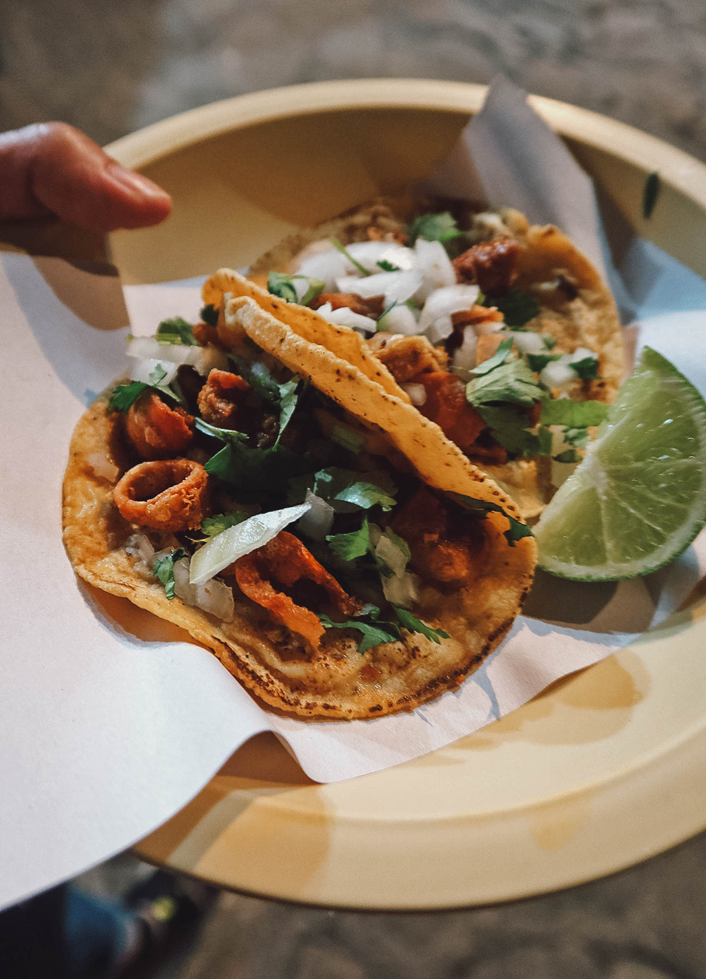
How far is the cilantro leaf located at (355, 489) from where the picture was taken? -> 20.0 cm or so.
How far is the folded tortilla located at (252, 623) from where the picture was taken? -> 19.9 cm or so.
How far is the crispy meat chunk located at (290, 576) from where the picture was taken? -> 19.6 cm or so.
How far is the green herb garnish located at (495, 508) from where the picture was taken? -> 20.0 cm or so.
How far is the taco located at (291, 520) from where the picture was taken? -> 18.8 cm or so.
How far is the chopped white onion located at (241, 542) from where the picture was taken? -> 18.9 cm or so.
